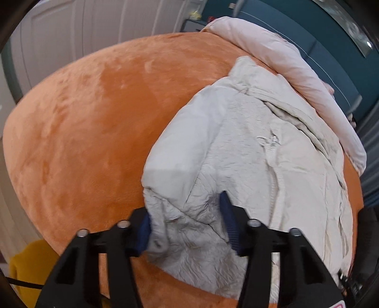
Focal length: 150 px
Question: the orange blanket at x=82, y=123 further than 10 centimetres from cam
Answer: yes

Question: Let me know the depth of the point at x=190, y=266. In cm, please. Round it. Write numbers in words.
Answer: ten centimetres

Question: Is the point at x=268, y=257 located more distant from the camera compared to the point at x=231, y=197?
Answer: no

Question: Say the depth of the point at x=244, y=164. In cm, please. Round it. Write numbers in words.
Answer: sixteen centimetres

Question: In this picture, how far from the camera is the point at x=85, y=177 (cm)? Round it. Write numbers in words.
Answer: twelve centimetres

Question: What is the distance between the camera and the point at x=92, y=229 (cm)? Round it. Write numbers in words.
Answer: ten centimetres

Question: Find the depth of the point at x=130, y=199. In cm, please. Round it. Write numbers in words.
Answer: thirteen centimetres

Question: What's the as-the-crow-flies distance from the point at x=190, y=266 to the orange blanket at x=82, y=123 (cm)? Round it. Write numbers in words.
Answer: twenty centimetres

